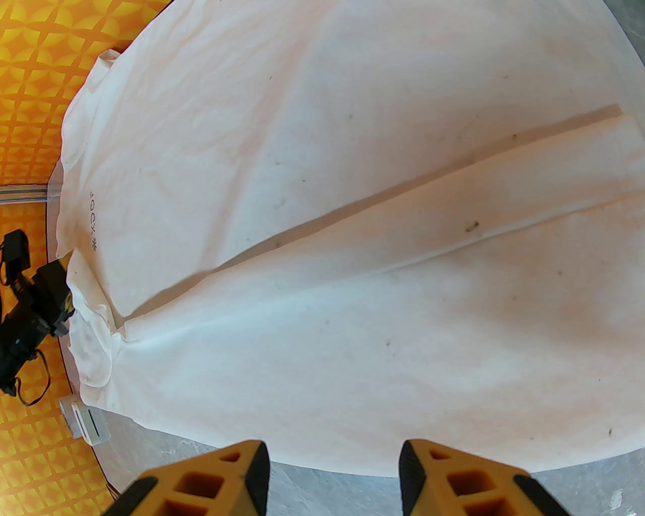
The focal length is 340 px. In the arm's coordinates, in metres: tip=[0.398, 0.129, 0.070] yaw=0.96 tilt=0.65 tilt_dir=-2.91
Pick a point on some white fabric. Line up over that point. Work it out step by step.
White fabric: at (357, 328)
Spot straight below the gripper: (401, 377)
Error right in the image ≈ -0.022 m
Error up in the image ≈ 0.021 m
Image right, in the arm's axes = (cos(yaw), sin(yaw)) = (cos(0.96), sin(0.96)) = (0.574, 0.819)
Image up, in the arm's axes = (-sin(yaw), cos(yaw)) = (-0.819, 0.574)
Move = error right × image right + error up × image up = -0.022 × (0.574, 0.819) + 0.021 × (-0.819, 0.574) = (-0.030, -0.006) m
Goal = tip + move = (0.398, 0.129) + (-0.030, -0.006) = (0.368, 0.123) m
Distance to move = √((-0.030)² + (-0.006)²) = 0.031 m
Lined up before the move (within 0.02 m)? 0.031 ≥ 0.02, so no
